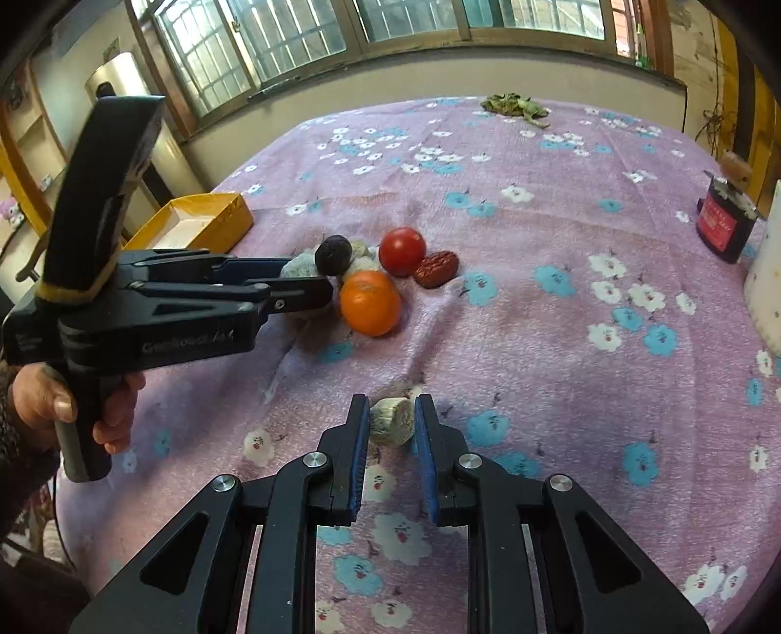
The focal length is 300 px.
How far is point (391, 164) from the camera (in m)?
0.306
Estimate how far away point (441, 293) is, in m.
0.171
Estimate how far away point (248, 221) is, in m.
0.295
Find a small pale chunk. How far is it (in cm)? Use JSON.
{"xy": [390, 420], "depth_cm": 11.8}
